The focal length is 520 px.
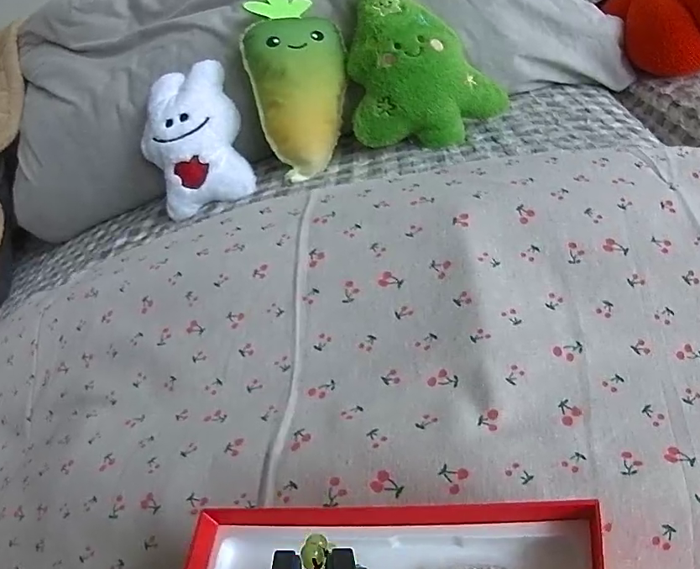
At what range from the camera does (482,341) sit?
0.300m

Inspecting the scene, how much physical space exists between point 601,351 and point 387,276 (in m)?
0.151

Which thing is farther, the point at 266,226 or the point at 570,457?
the point at 266,226

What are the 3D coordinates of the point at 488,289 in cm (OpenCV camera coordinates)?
(8.7, 0.1, 32.2)

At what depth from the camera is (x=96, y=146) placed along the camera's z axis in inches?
25.10

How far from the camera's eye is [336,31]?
0.540 metres

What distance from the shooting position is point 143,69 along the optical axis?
2.054 feet

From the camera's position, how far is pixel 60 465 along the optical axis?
34.9 cm

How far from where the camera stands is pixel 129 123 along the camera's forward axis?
0.618 m

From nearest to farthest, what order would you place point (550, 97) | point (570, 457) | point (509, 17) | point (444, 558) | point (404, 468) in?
point (444, 558), point (570, 457), point (404, 468), point (509, 17), point (550, 97)

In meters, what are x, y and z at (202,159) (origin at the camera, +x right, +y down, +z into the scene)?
(-0.160, -0.148, 0.561)

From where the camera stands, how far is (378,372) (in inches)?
12.54

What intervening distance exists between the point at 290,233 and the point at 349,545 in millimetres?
269

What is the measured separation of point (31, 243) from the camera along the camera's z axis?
837mm

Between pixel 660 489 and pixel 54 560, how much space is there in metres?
0.384

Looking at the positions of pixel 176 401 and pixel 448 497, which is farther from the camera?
pixel 176 401

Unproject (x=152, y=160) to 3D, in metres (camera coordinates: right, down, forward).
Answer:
(-0.229, -0.159, 0.582)

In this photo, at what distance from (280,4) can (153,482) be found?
1.743ft

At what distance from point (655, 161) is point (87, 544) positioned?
1.698ft

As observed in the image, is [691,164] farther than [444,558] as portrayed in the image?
Yes

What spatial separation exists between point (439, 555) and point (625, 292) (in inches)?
8.27

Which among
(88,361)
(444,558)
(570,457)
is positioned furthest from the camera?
(88,361)

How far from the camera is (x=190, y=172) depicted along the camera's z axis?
0.563 metres
